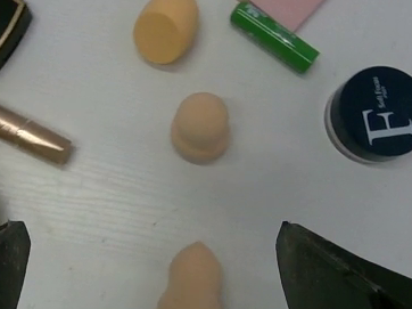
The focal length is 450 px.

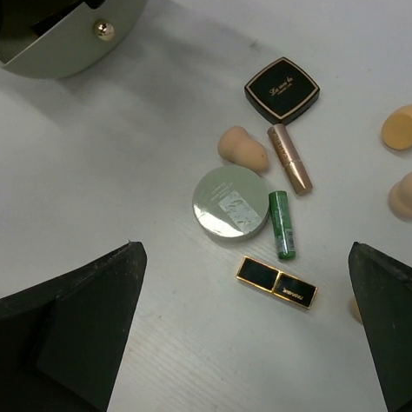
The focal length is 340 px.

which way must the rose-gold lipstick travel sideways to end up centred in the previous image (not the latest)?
right

